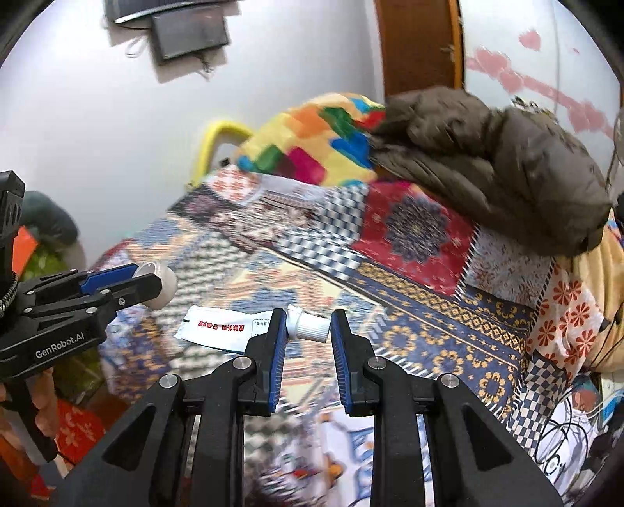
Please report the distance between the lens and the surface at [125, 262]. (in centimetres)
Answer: 40 cm.
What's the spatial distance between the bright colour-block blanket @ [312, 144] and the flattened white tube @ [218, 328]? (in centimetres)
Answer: 58 cm.
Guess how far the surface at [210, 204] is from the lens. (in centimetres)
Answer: 60 cm.
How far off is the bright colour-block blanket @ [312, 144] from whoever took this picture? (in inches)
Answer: 23 in.
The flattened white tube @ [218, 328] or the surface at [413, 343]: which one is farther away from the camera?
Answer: The surface at [413, 343].
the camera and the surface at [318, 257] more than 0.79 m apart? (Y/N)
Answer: N.
